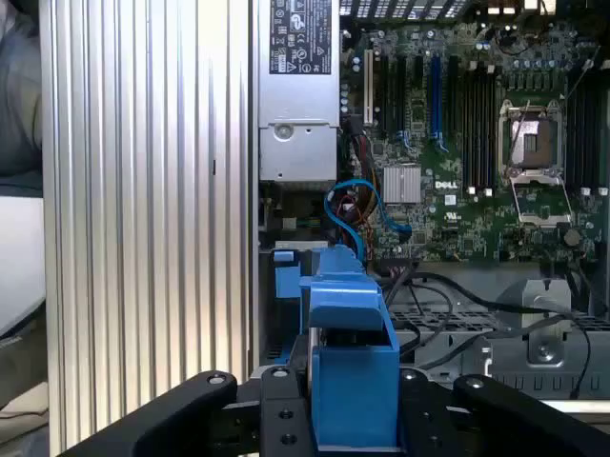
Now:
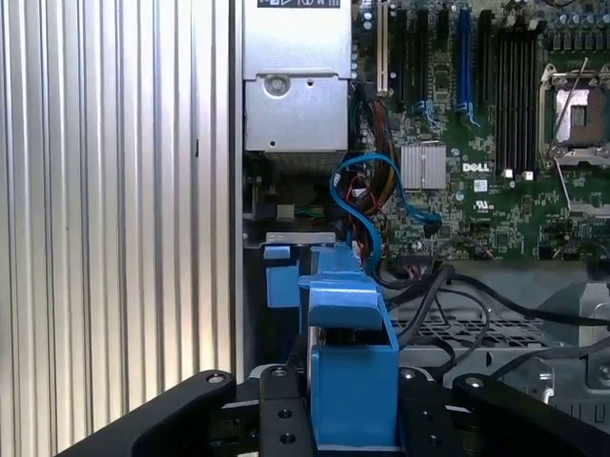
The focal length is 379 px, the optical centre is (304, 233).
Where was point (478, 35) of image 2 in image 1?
[448, 76]
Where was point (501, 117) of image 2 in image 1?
[467, 143]
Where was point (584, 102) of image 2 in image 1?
[535, 131]
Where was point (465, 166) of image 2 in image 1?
[437, 183]
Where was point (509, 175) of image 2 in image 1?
[472, 192]
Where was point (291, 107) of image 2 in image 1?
[294, 147]
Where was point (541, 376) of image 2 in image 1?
[483, 349]
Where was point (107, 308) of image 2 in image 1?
[138, 303]
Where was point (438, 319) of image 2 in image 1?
[415, 310]
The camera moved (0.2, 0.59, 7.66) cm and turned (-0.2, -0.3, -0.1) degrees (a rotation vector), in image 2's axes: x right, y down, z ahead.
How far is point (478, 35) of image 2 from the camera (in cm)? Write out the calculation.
Match in image 1: (448, 76)
Lens distortion: small
With the camera's turn undone = (448, 76) rotated by (0.2, 0.3, 0.1) degrees = (451, 74)
Disparity in y = 74 - 35 = 39 px
Pixels from centre = 74 - 233 = -159 px
Depth = (focal length · move down - pixels from centre · move ahead) / disparity = (379 · 0.59 - (-159) · 7.66) / 39 = (223.61 - (-1217.94)) / 39 = 1441.55 / 39 = 37.0 cm
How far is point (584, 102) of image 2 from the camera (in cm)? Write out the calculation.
Match in image 1: (535, 131)
Lens distortion: small
With the camera's turn undone = (535, 131) rotated by (0.2, 0.3, 0.1) degrees = (538, 130)
Disparity in x = 538 - 584 = -46 px
Pixels from centre = 538 - 304 = 234 px
Depth = (focal length · move right - pixels from centre · move ahead) / disparity = (379 · 0.2 - 234 · 7.66) / (-46) = (75.8 - 1792.44) / (-46) = -1716.64 / (-46) = 37.3 cm
